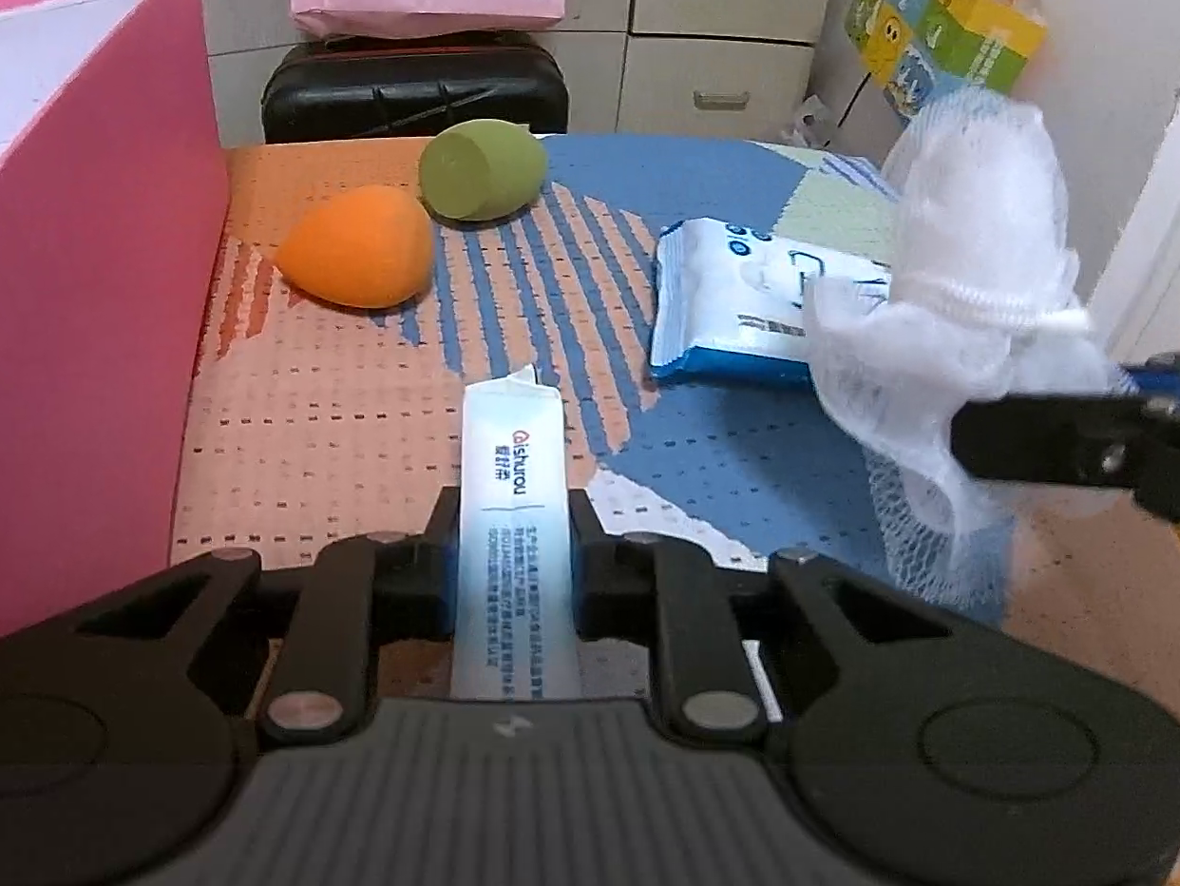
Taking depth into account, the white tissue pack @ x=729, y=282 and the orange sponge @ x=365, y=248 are 11.2 cm apart.
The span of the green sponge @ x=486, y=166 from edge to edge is 5.0 cm.
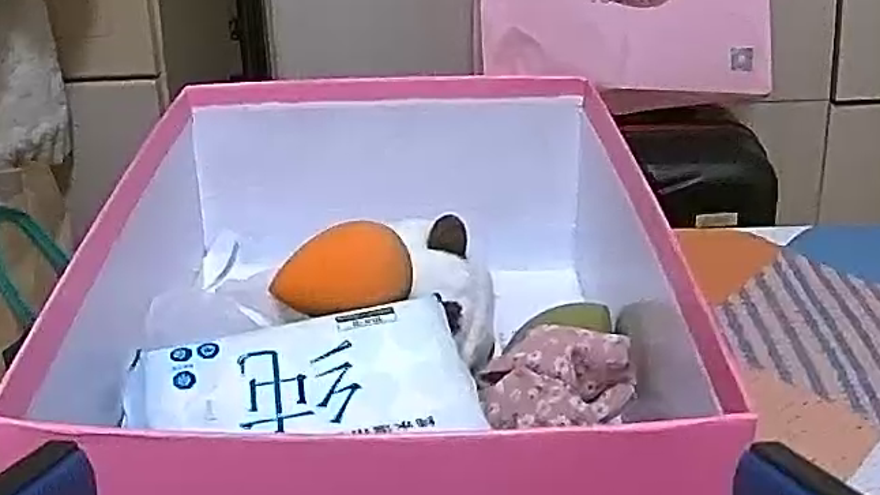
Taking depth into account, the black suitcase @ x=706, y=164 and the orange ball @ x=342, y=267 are 72.7 cm apart.
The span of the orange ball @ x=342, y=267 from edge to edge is 3.3 cm.
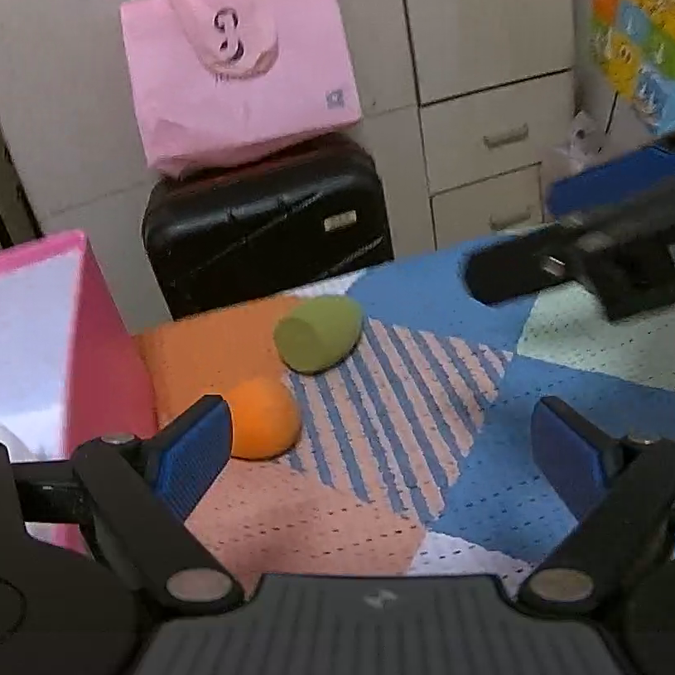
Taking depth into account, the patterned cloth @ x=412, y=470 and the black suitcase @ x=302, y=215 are 59.5 cm apart.
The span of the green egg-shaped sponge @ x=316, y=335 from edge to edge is 3.8 cm.
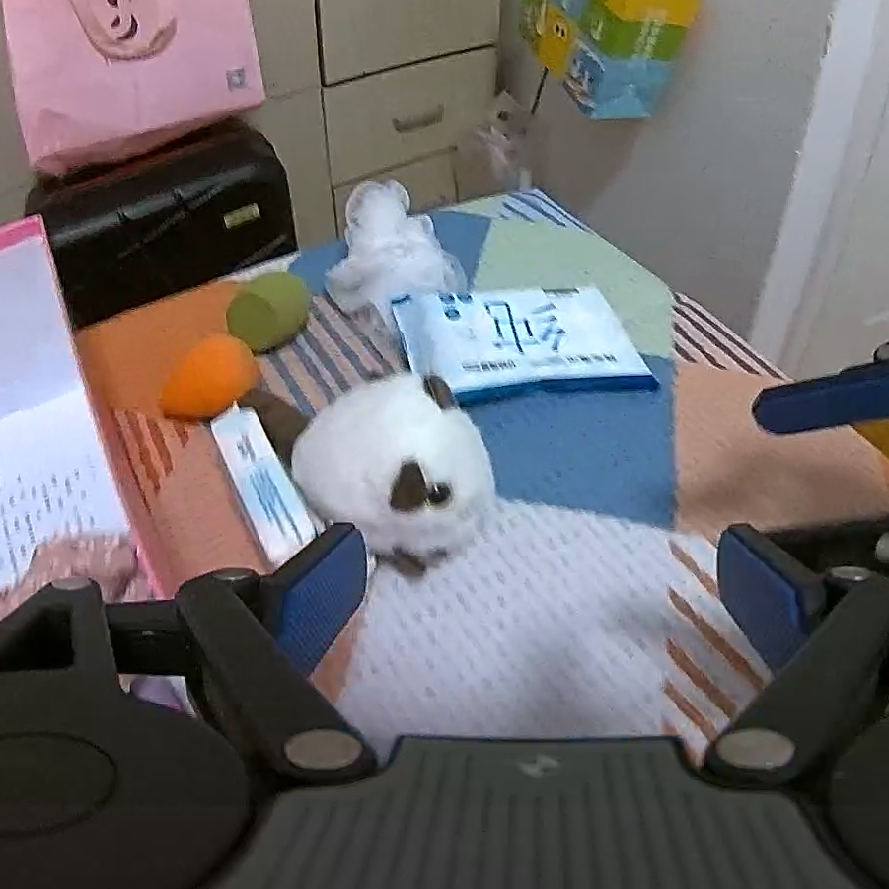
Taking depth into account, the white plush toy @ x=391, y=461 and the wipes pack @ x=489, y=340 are 12.5 cm apart.
